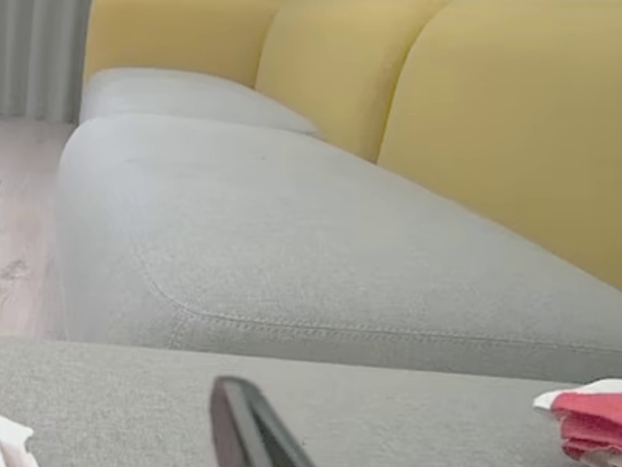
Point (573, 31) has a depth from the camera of 1.3 m.
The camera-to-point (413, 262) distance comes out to 0.8 m.
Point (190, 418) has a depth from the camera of 0.4 m.
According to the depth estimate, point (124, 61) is 2.9 m from the camera.
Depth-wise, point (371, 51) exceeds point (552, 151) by 0.7 m.
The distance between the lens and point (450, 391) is 0.5 m.
